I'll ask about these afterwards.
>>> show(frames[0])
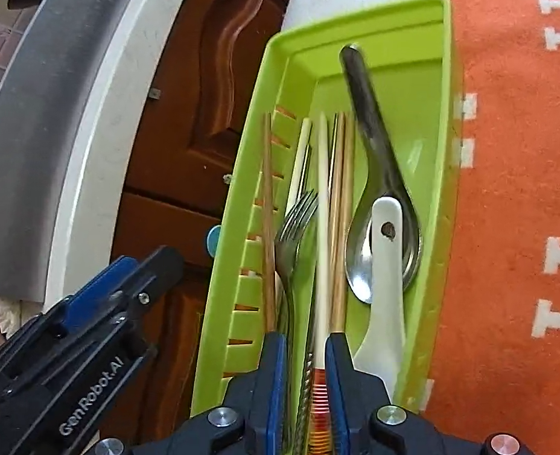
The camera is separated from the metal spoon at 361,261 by 18.2cm.
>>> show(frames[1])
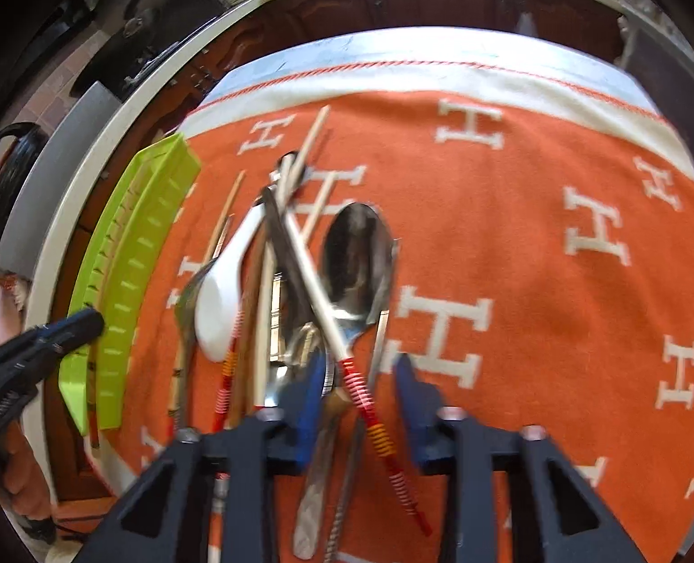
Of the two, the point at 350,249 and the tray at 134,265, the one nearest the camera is the point at 350,249.
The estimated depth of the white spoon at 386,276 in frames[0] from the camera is 15.4cm.
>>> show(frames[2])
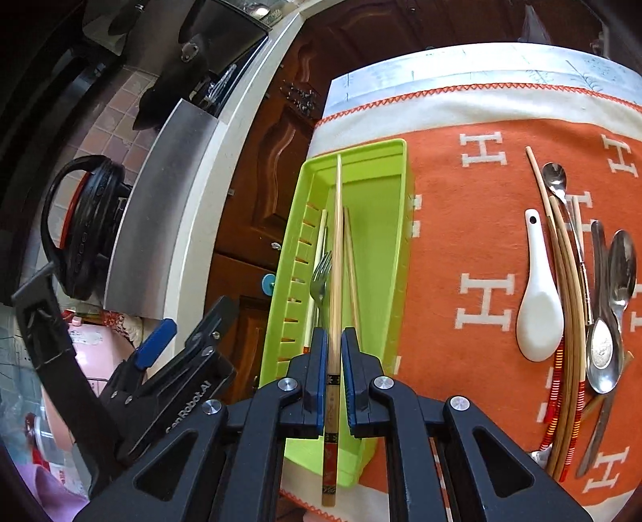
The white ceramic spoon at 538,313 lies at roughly 12.8cm from the camera.
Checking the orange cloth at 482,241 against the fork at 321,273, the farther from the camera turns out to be the fork.
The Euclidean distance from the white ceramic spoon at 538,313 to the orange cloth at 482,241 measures 7.7cm.
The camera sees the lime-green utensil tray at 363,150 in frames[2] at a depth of 21.4cm.
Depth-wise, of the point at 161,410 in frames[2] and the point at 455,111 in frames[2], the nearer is the point at 161,410 in frames[2].
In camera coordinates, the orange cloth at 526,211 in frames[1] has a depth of 12.9cm.
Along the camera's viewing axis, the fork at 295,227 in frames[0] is 21.6cm out.
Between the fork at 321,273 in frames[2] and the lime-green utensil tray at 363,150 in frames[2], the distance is 13.0cm.
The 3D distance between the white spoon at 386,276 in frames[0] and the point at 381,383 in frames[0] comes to 6.9cm.
